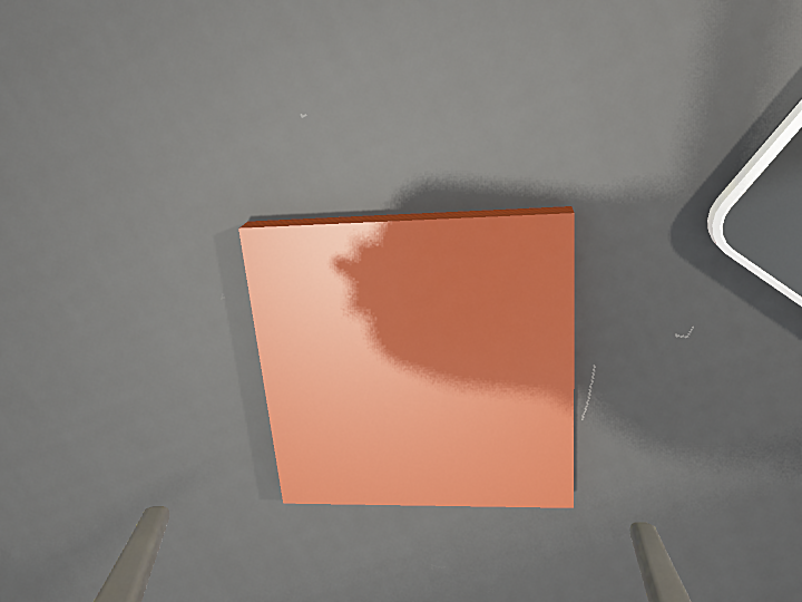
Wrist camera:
<question>Forward distance along the gripper's axis, fingertips to the tile at (418, 356) (inches)? Leave out the unit.</question>
<answer>3.1</answer>
<question>L/R offset to pixel (46, 170) from the tips (inches)?</question>
<answer>left by 4.2</answer>
<question>Range to pixel (567, 527) (inches)? Leave out the unit.</question>
<answer>9.2</answer>
<question>How should I move, left or right, to get my gripper in line with pixel (567, 527)?</question>
<answer>right</answer>
<question>With a tolerance of 2 inches, is the gripper pointed at the tile at (418, 356)?</question>
<answer>yes</answer>
<question>Work out how far left or right pixel (134, 259) is from the claw. (in inches)</question>
<answer>left by 3.3</answer>
<question>How far in front of the end effector tip, along its axis, is pixel (46, 170) (inches)? Leave out the unit.</question>
<answer>4.4</answer>
<question>Along the line the hand is pointing, how far ahead of the fingertips does pixel (134, 259) lie (inches)? Leave out the unit.</question>
<answer>4.1</answer>
